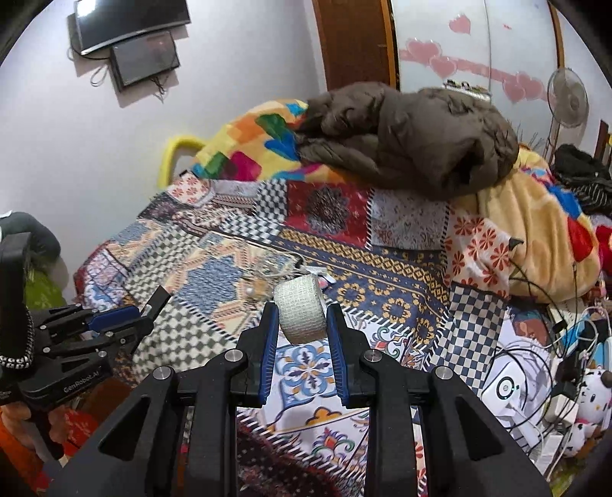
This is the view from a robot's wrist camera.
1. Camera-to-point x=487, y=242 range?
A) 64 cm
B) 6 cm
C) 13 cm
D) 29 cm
D
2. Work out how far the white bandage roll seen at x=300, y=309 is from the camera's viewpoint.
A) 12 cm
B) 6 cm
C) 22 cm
A
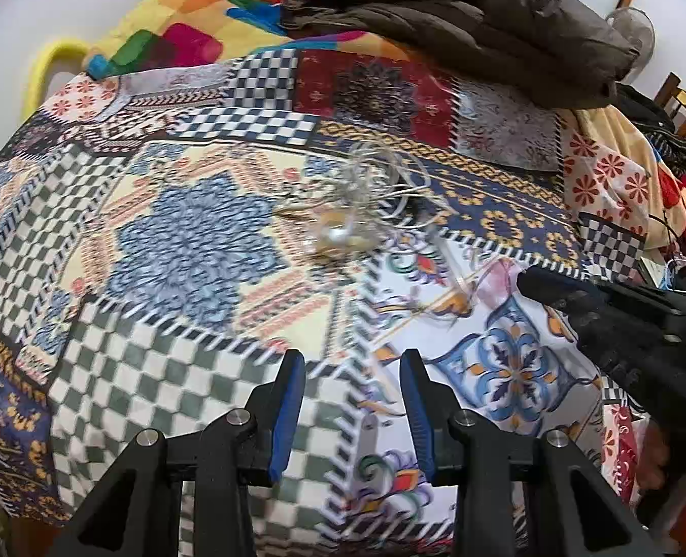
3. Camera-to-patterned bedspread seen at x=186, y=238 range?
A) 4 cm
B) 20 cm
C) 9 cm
B
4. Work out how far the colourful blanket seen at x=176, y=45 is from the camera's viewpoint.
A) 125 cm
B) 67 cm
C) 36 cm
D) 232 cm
C
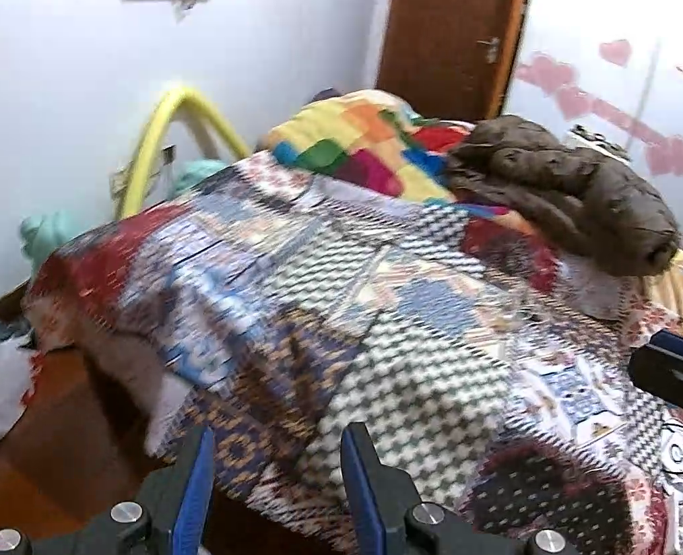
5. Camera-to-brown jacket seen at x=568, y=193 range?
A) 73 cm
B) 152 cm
A
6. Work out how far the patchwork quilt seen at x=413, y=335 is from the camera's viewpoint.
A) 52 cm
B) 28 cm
A
